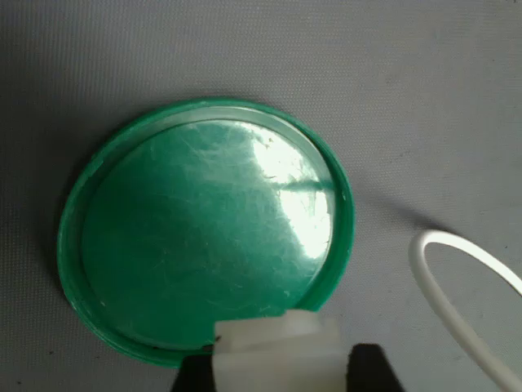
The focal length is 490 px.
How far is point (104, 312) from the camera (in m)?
0.15
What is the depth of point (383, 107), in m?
0.16
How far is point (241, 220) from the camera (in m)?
0.15
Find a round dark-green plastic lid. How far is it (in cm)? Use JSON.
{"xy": [210, 216], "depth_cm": 14.8}
